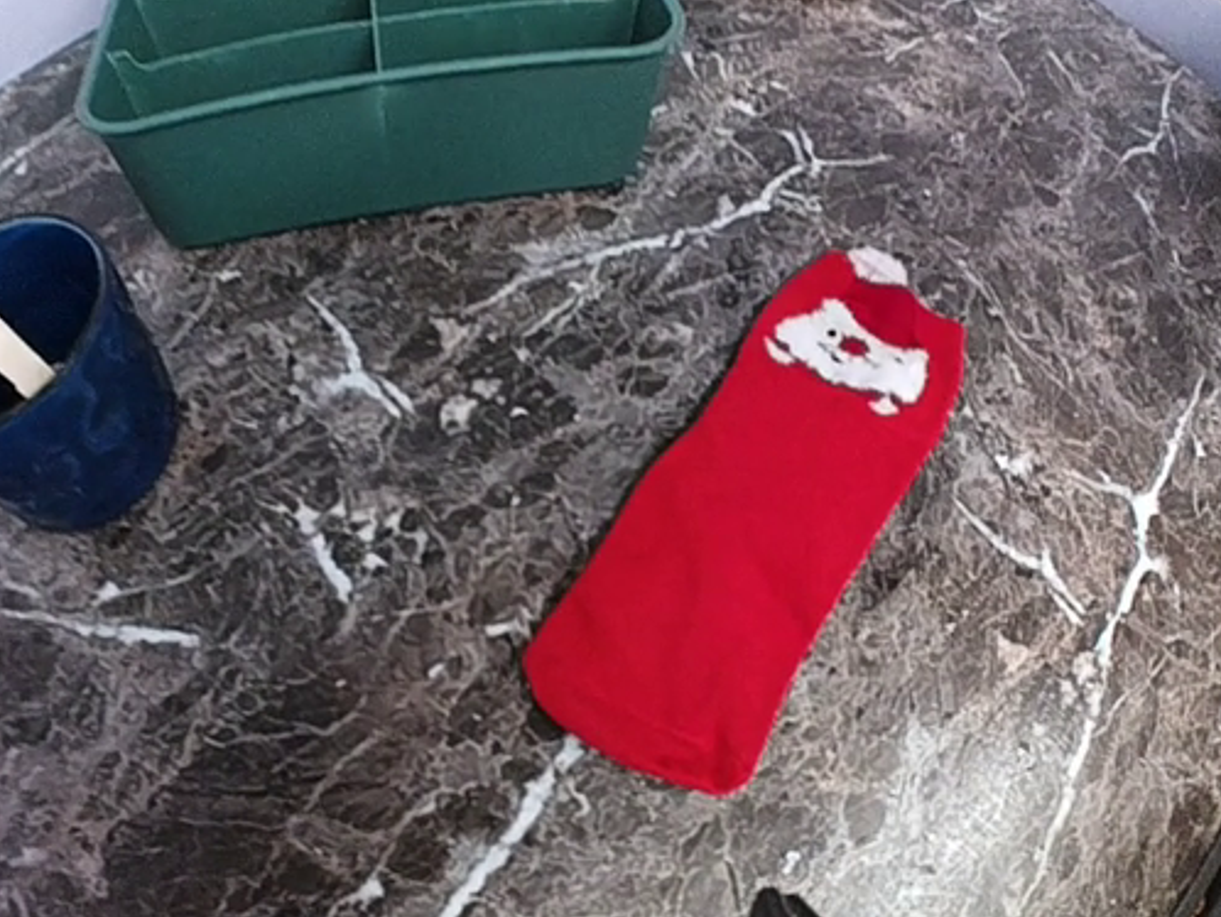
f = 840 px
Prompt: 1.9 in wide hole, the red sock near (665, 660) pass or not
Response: no

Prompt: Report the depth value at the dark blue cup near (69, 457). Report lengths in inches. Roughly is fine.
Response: 9 in

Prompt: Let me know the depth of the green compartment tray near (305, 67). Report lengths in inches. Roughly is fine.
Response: 12 in

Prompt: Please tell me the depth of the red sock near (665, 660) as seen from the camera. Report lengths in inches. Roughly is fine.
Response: 10 in

